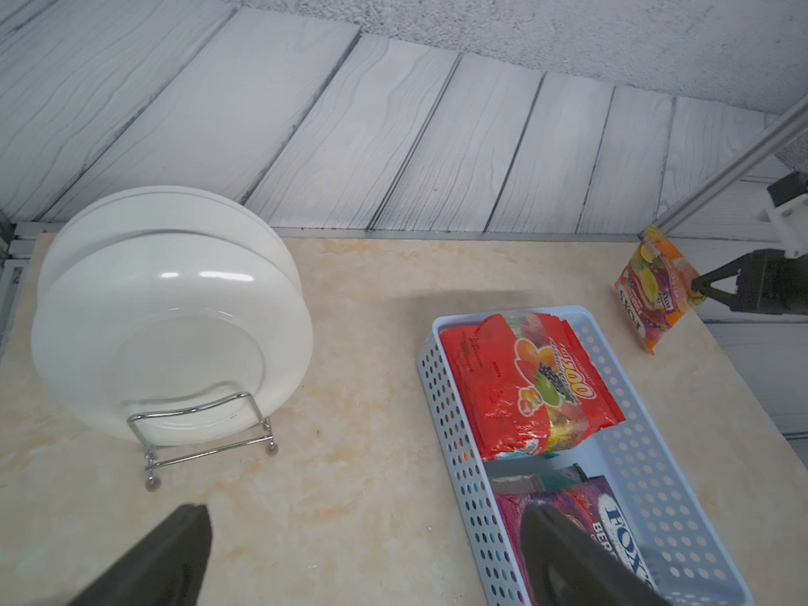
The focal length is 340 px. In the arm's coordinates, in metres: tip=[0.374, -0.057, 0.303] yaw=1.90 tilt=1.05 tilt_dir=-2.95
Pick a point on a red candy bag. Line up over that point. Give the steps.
Red candy bag: at (537, 400)
Spot straight below the gripper: (286, 540)
Offset right in the picture ≈ 0.228 m
Offset up in the picture ≈ 0.111 m
Picture right, in the arm's axes = (cos(yaw), sin(yaw)) = (cos(1.90), sin(1.90)) = (-0.323, 0.946)
Picture up, in the arm's axes = (-sin(yaw), cos(yaw)) = (-0.946, -0.323)
Move = offset right · picture right + offset up · picture up = 0.228 · (-0.323, 0.946) + 0.111 · (-0.946, -0.323) = (-0.179, 0.180) m
Goal = tip + move = (0.374, -0.057) + (-0.179, 0.180) = (0.195, 0.123) m
Distance to move = √((-0.179)² + 0.180²) = 0.254 m
Lined up to begin with (within 0.02 m)? 0.254 ≥ 0.02, so no
